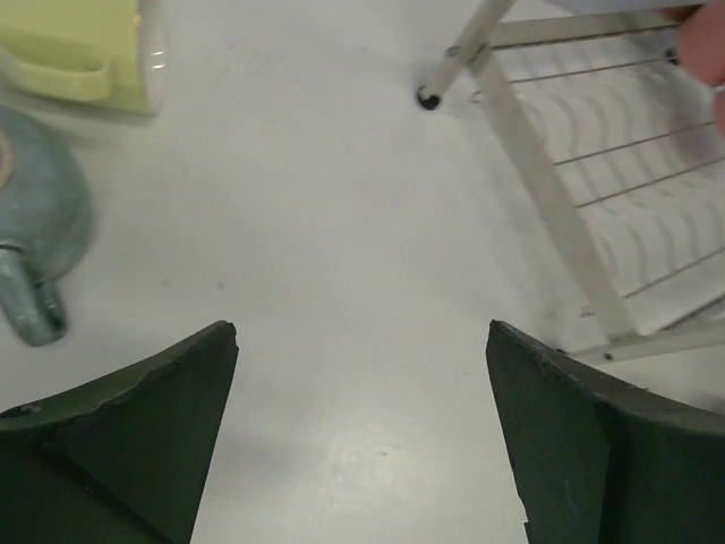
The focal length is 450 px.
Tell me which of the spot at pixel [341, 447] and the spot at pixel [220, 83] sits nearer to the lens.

the spot at pixel [341, 447]

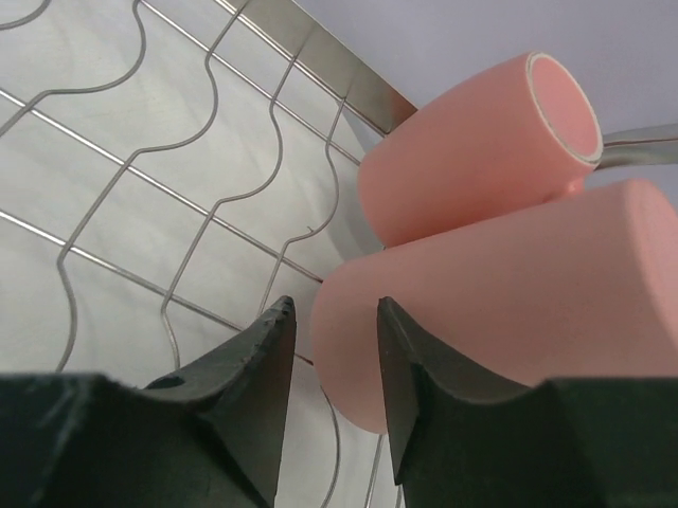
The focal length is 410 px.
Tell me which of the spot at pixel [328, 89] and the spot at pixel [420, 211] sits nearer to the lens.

the spot at pixel [420, 211]

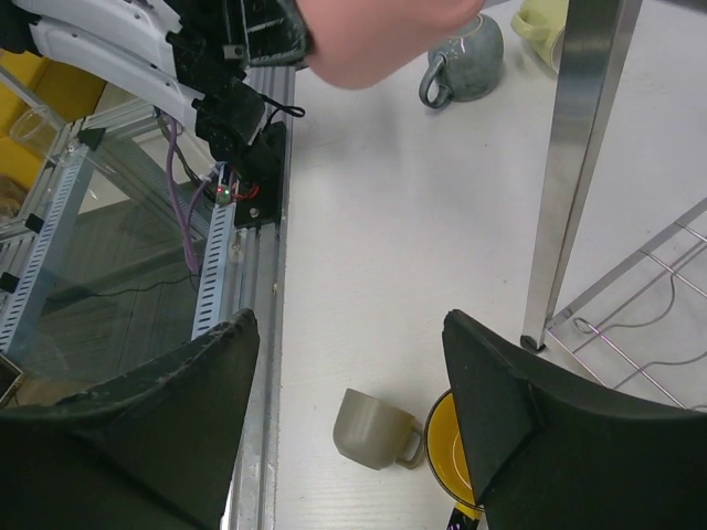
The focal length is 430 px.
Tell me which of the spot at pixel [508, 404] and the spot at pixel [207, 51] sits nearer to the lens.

the spot at pixel [508, 404]

